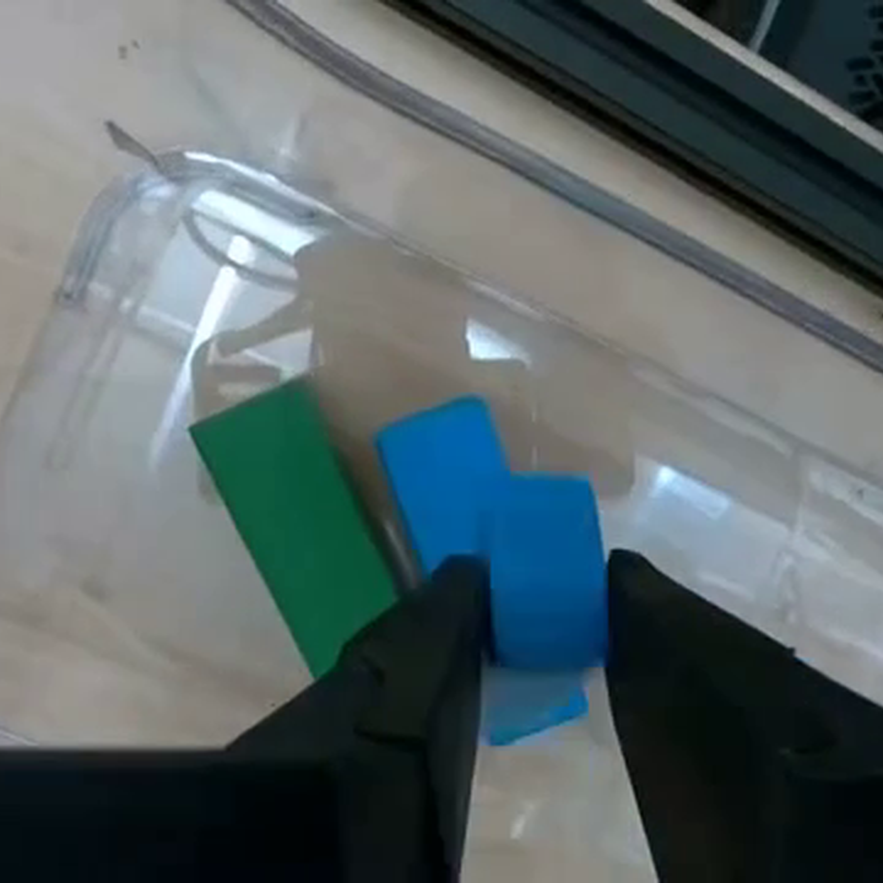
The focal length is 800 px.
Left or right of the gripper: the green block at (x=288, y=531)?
Left
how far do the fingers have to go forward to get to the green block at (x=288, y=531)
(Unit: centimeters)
5.0 centimeters
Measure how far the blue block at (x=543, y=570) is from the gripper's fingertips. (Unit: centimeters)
1.1 centimeters
